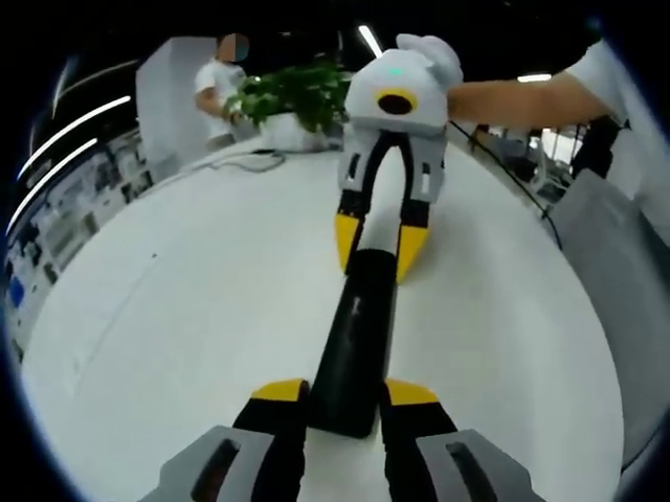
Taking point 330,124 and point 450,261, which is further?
point 330,124

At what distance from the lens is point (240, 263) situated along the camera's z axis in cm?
21.5

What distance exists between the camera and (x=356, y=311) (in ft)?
0.48

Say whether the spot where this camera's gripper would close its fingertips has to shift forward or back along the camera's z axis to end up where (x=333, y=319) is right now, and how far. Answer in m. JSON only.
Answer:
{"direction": "forward", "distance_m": 0.028}

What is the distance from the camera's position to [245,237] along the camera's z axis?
249 mm

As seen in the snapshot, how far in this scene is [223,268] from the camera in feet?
0.69

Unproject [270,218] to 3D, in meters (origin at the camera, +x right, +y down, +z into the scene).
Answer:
(-0.103, -0.068, 0.282)

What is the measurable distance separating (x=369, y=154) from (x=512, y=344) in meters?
0.20

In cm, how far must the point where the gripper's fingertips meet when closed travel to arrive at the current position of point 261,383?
6.0

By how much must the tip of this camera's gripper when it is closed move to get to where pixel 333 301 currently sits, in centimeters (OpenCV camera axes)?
(-0.8, -2.4, 5.2)

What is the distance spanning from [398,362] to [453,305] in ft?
0.23

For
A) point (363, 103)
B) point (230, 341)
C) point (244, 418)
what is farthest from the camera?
point (230, 341)

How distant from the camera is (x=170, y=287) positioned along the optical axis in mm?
188

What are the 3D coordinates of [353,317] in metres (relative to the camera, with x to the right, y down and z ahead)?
(0.004, 0.032, 0.143)

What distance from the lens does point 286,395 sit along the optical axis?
8.5 centimetres

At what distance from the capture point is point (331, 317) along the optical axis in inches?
6.52

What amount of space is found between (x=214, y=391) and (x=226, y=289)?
99mm

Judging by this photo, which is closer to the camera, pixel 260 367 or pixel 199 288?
pixel 260 367

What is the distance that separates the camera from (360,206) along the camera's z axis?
172 mm

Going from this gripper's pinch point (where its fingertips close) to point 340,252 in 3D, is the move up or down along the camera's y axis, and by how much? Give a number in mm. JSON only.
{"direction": "up", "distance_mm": 64}

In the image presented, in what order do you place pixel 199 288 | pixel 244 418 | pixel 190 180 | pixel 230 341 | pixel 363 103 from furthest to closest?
pixel 190 180 > pixel 199 288 > pixel 230 341 > pixel 363 103 > pixel 244 418

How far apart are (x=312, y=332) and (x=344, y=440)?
0.08 m

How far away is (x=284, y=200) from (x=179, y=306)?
0.719 ft

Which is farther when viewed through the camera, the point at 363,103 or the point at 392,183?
the point at 392,183

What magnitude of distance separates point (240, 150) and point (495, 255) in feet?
3.08

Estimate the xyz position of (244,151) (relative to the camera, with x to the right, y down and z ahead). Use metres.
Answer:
(-0.399, -0.458, 0.711)

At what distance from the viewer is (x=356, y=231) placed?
0.582 feet
